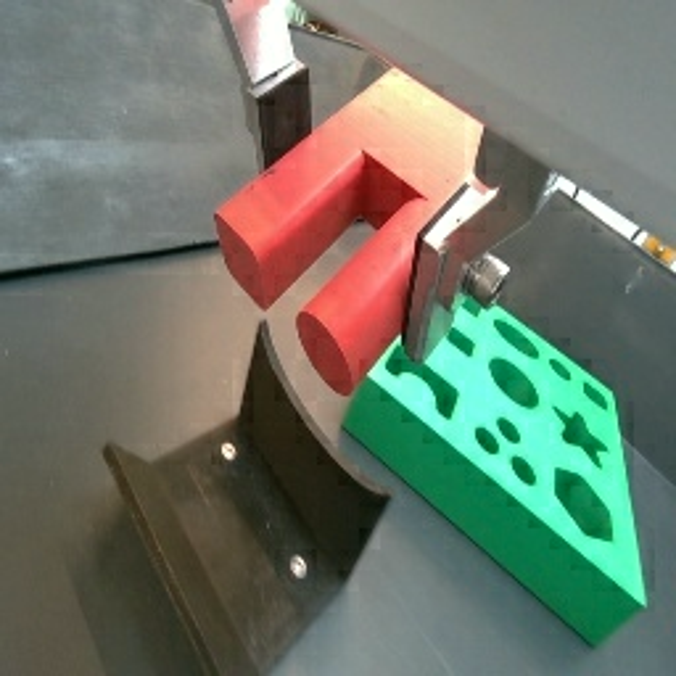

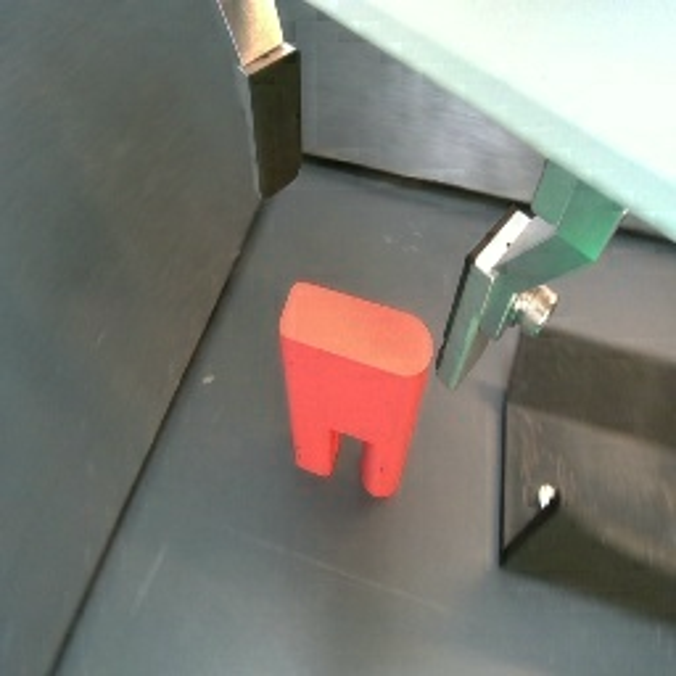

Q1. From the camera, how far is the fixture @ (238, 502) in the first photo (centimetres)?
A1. Maybe 26.7 cm.

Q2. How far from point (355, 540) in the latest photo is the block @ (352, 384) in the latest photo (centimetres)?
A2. Estimated: 8.9 cm.

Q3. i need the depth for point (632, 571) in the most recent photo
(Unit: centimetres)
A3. About 18.2 cm from the camera.

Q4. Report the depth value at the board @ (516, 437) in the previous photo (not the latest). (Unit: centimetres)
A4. It's about 34.9 cm away.

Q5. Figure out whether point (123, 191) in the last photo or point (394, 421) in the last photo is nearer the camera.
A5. Closer: point (394, 421) in the last photo

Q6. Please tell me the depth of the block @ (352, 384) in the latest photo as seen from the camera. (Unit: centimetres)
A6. It's about 17.7 cm away.

